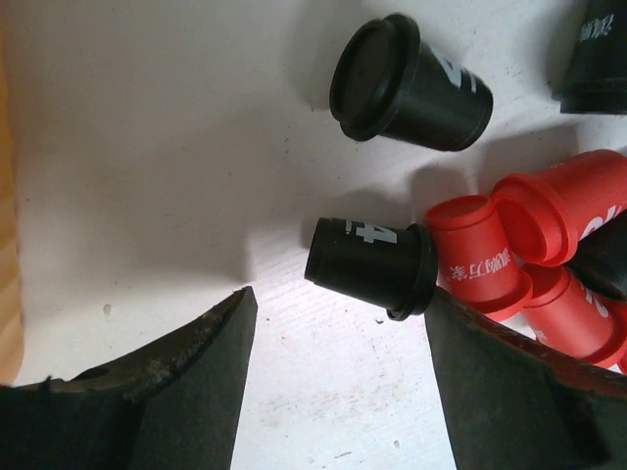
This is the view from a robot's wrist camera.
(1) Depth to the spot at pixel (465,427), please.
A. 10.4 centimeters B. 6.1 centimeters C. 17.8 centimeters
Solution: A
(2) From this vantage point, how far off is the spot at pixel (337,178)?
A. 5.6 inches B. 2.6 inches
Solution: A
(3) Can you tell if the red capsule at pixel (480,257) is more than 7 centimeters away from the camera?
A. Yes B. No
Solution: A
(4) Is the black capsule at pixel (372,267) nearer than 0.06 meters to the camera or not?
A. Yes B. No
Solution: B
